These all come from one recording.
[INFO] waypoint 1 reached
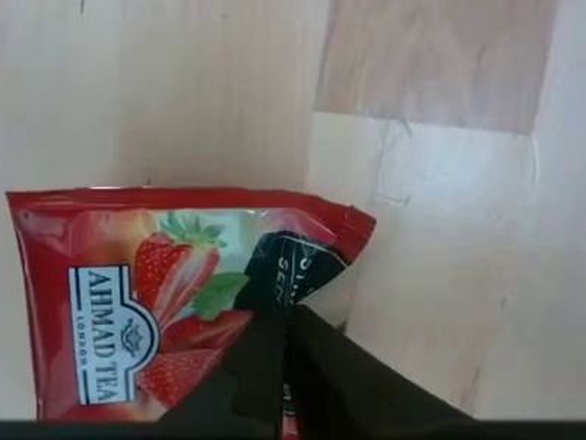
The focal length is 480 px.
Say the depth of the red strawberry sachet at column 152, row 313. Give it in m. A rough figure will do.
0.08 m.
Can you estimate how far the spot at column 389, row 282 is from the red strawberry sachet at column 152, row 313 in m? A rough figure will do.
0.04 m.
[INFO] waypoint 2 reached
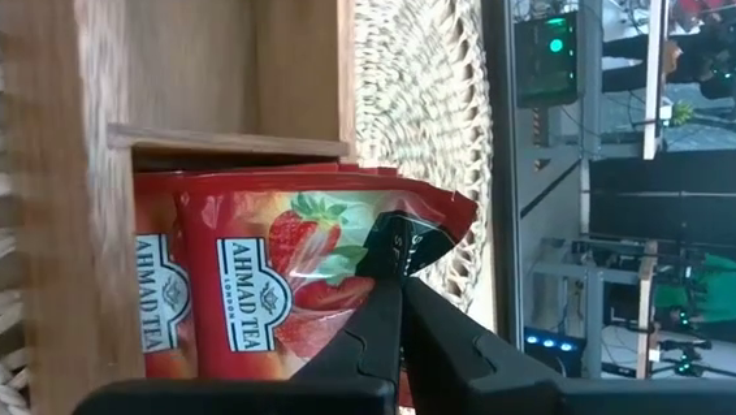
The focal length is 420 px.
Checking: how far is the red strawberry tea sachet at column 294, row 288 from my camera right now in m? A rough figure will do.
0.10 m.
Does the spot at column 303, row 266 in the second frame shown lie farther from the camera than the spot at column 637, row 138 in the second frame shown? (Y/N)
N.
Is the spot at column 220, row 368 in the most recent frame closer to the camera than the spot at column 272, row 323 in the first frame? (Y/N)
N.
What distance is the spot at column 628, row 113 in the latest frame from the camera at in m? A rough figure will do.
2.49 m.
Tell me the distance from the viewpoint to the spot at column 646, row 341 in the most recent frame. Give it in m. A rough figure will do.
2.89 m.
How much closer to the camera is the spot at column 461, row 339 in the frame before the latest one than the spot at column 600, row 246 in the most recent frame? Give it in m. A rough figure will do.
3.35 m.
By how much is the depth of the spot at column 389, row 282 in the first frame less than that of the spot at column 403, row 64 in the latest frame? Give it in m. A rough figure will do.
0.16 m.
